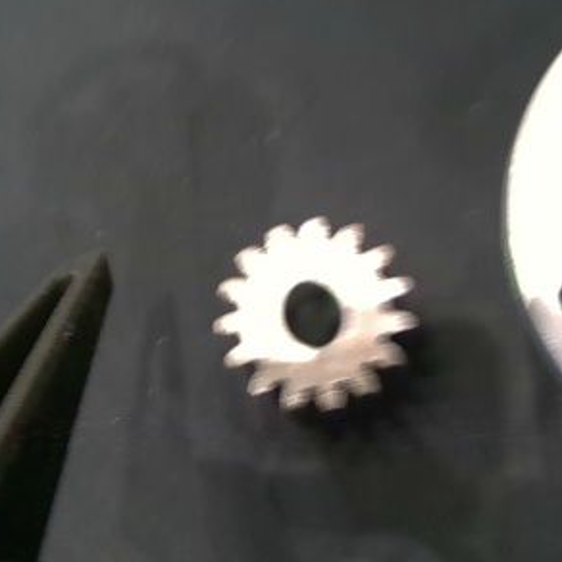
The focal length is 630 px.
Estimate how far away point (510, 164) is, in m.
0.162
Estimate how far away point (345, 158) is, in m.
0.165
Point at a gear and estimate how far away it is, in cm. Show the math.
Position in the image: (326, 372)
Edge pixels: (231, 313), (407, 313)
Size in the image = 407 - 231 = 176 px
Real size ≈ 4.1 cm
Distance from the camera = focal length * real size / size in the image = 630 * 4.1 / 176 = 14.7 cm
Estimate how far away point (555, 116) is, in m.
0.156
